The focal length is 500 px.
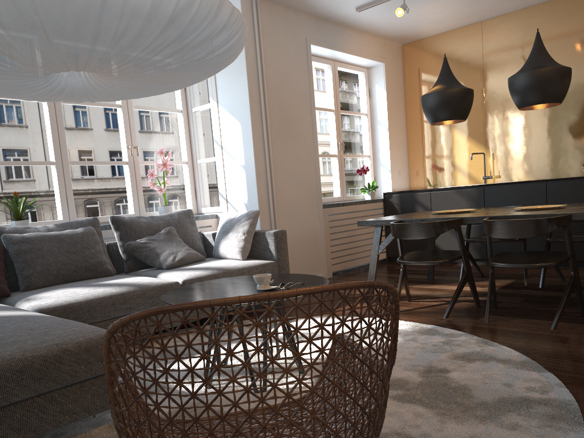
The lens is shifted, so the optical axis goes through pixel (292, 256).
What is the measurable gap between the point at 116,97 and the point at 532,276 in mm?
3979

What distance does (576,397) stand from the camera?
2.07 meters

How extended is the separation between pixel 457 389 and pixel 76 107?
54.0 meters

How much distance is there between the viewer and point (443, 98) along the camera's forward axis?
12.8ft

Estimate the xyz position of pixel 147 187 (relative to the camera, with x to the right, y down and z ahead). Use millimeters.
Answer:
(-14796, -7063, 51615)

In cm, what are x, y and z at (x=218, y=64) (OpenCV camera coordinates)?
(-32, -84, 221)

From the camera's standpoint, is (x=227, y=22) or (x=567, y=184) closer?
(x=227, y=22)

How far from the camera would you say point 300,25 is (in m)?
5.18

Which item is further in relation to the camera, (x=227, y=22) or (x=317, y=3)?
(x=317, y=3)

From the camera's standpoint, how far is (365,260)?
6088 mm

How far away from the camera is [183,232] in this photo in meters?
4.46

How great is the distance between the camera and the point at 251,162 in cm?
478

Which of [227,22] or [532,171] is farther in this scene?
[532,171]

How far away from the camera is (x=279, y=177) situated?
4.99m

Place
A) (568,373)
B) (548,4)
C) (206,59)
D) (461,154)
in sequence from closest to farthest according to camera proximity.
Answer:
(206,59) → (568,373) → (548,4) → (461,154)

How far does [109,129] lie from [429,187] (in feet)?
162

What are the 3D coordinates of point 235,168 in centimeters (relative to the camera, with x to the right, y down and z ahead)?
(-56, -87, 494)

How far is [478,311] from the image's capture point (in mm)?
3596

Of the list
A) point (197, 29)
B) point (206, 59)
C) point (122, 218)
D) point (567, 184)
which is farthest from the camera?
point (567, 184)

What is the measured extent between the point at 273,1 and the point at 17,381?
4.27 metres

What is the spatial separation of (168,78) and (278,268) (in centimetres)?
224

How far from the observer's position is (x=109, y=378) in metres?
1.06

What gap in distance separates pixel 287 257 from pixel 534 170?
332 centimetres
